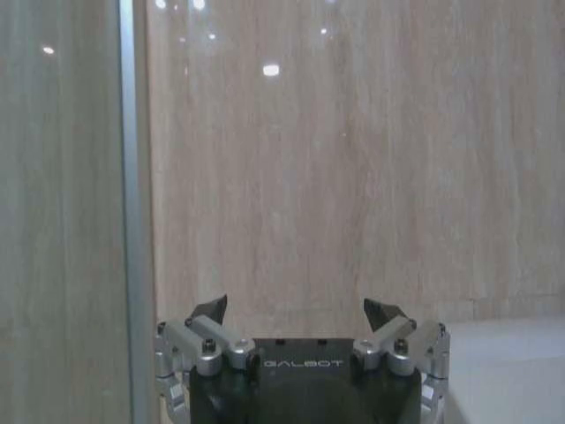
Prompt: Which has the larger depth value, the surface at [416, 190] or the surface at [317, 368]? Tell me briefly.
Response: The surface at [416, 190] sits farther back.

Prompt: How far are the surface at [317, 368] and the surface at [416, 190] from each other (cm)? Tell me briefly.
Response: Somewhere around 46.2 cm.

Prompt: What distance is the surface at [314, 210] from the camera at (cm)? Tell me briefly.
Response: Approximately 51.8 cm.

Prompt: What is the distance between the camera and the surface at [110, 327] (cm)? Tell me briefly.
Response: Maybe 47.1 cm.

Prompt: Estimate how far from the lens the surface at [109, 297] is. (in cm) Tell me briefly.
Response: It's 47.5 cm away.

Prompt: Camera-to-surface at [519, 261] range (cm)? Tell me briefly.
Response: The depth is 50.8 cm.

